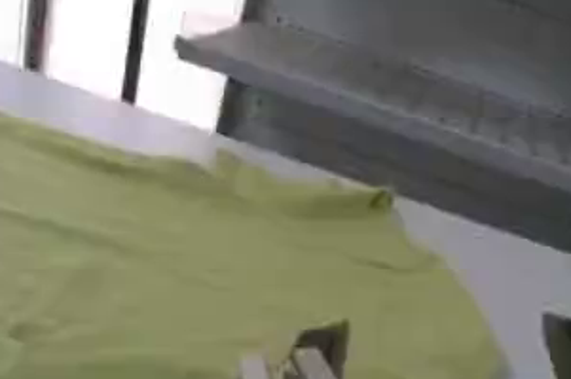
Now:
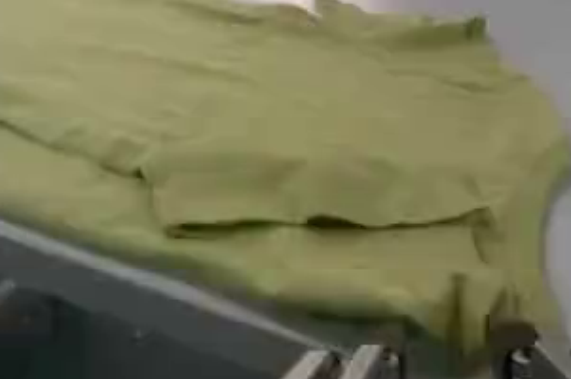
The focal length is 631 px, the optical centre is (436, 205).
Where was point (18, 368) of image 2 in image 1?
out of view
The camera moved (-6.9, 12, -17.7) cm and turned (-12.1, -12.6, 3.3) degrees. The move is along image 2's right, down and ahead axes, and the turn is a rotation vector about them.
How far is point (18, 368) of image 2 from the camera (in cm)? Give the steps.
Same point in image 1: out of view, so can't triangulate
Estimated depth ≈ 103.9 cm
